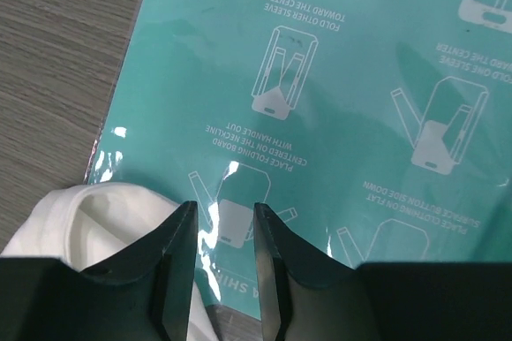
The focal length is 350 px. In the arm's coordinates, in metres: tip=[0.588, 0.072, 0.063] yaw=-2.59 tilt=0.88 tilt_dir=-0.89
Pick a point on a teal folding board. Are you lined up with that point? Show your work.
Teal folding board: at (344, 89)
Going straight down, the gripper lands at: (234, 202)
Gap right in the image: about 0.055 m
Gap up in the image: about 0.057 m
Image right, in the arm's axes = (cos(yaw), sin(yaw)) = (cos(-2.59), sin(-2.59)) = (-0.852, -0.524)
Image up, in the arm's axes = (-sin(yaw), cos(yaw)) = (0.524, -0.852)
Move = gap right * image right + gap up * image up = 0.055 * (-0.852, -0.524) + 0.057 * (0.524, -0.852) = (-0.017, -0.077) m
Target = tip + move = (0.588, 0.072) + (-0.017, -0.077) = (0.571, -0.005) m
Length of the move = sqrt((-0.017)^2 + (-0.077)^2) = 0.079 m
Lined up (within 0.02 m)? 0.079 >= 0.02, so no
